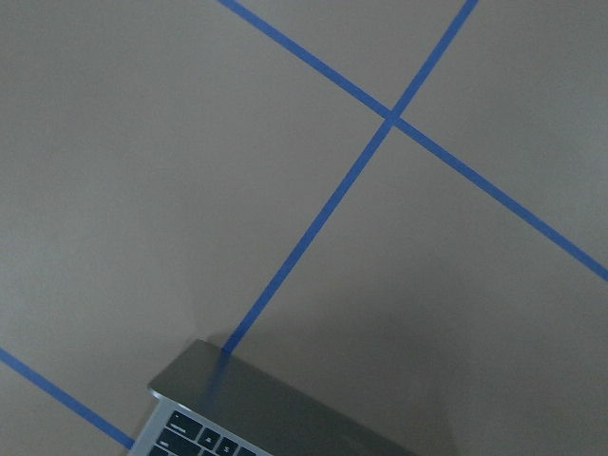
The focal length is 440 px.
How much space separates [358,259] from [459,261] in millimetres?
99

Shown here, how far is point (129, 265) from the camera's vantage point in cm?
41.9

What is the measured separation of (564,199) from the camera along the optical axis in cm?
43.5

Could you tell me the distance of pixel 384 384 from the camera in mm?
430

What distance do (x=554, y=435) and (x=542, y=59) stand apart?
37.3cm

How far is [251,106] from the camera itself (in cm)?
42.2

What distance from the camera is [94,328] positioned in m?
0.418

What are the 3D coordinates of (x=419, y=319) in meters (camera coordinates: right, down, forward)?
(0.113, 0.088, 0.431)

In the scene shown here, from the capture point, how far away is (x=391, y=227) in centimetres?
42.9

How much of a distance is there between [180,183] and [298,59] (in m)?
0.165

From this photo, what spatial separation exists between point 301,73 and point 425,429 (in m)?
0.367

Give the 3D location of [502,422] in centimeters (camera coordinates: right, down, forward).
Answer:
(19.6, 19.0, 43.5)

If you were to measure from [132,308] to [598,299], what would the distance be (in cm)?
45.6

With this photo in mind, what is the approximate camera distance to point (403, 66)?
0.427 metres

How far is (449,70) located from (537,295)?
237 mm

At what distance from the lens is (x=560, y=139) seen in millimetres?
434

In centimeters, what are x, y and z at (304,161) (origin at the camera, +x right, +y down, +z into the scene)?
(0.0, -6.6, 42.5)

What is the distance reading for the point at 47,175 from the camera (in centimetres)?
41.6
